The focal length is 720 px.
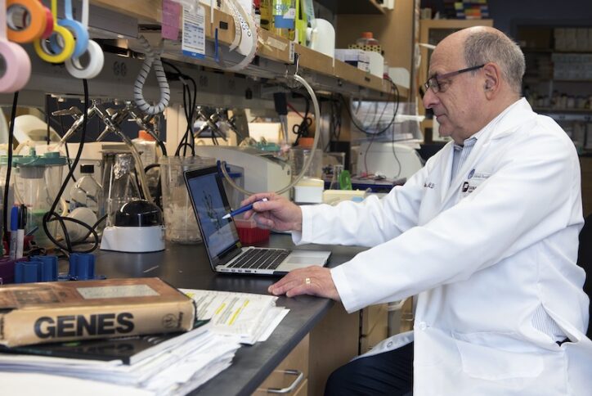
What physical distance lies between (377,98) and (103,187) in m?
2.72

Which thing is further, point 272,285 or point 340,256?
point 340,256

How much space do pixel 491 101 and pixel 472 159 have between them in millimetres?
183

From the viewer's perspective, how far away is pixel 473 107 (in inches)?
77.8

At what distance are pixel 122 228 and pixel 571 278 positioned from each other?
1.18m

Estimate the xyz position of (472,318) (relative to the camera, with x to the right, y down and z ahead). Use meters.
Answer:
(0.42, 0.29, 1.74)

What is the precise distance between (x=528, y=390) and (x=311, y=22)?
61.7 inches

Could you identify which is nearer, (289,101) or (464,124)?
(464,124)

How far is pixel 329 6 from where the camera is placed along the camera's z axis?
4.07m

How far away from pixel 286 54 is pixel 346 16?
251cm

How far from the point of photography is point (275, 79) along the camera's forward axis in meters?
2.84

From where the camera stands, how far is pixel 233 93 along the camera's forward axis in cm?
300

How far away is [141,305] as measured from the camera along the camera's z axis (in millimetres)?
999

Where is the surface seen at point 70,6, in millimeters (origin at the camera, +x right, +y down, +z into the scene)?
(-315, -267, 1007)

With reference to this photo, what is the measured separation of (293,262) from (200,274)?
0.27 m

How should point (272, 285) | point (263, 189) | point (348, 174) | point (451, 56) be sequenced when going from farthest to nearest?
point (348, 174), point (263, 189), point (451, 56), point (272, 285)

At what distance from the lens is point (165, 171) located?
2209 mm

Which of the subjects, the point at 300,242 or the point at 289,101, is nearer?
the point at 300,242

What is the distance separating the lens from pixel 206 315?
128 cm

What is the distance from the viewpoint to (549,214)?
1.72 meters

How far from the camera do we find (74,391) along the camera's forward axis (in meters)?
0.90

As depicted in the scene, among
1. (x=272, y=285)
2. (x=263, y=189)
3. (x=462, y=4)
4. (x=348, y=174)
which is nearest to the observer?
(x=272, y=285)

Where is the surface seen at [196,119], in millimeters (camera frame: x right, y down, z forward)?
(-424, -337, 3076)
